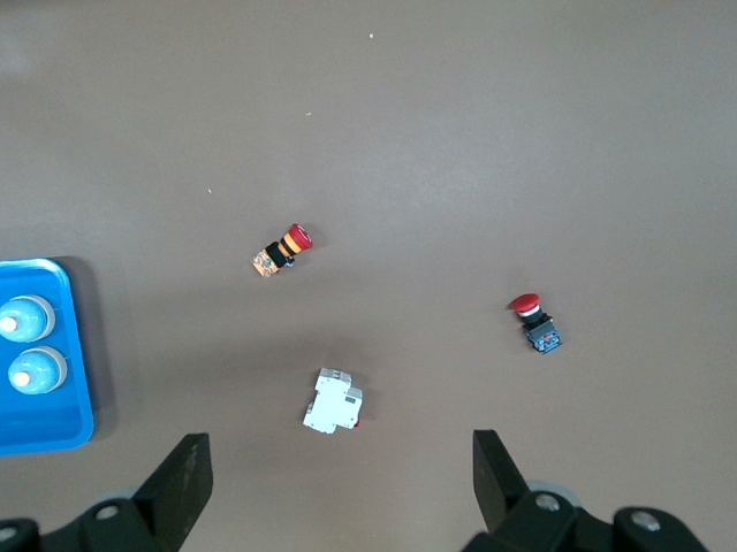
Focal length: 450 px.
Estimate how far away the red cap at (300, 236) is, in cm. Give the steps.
Physical span ≈ 3.7 cm
Opposite edges: (291, 225), (309, 248)
Apparent span = √((309 - 291)² + (248 - 225)²) = 29 px
Distance = focal length · physical span / apparent span = 450 · 3.7 / 29 = 57.4 cm
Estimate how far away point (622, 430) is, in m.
0.644
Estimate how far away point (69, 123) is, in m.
0.580
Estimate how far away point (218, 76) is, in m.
0.575
